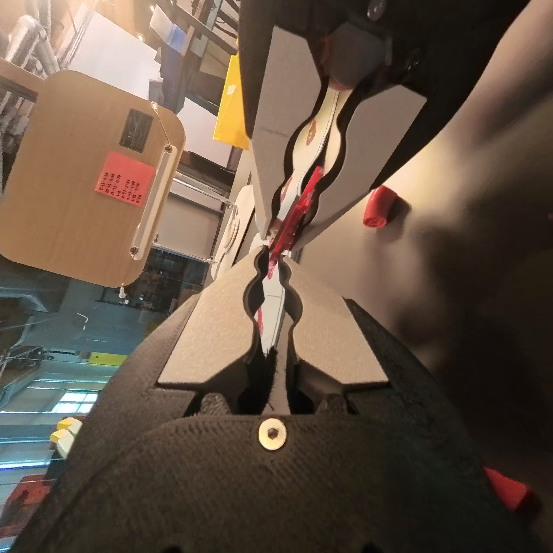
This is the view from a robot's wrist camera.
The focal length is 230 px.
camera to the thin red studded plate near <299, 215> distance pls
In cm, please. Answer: 15 cm.
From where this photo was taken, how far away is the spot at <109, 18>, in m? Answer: 4.30 m.
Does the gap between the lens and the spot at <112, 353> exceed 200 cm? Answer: Yes.
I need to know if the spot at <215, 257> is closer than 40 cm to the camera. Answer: No.
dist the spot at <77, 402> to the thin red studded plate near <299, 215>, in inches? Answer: 264 in.
